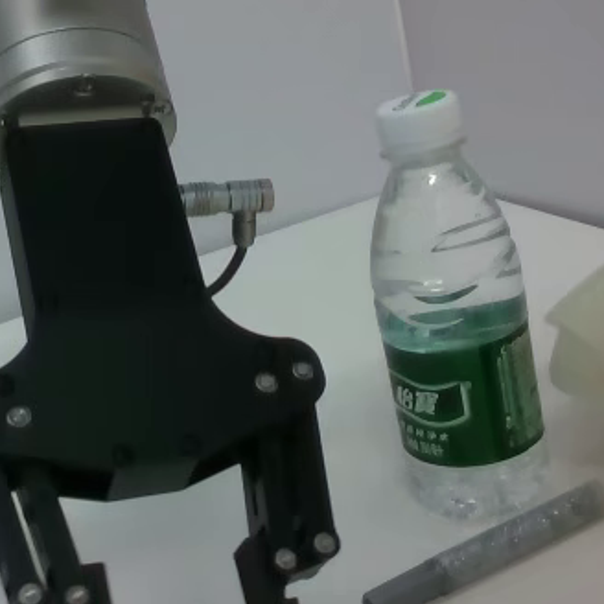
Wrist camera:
(1) Need depth of the bottle at <446, 271> from the camera. [cm]
Solution: about 44 cm
(2) how long the bottle at <446, 271> is (cm)?
Solution: about 18 cm
(3) how wide would u say the bottle at <446, 271> is
[cm]
Solution: about 6 cm
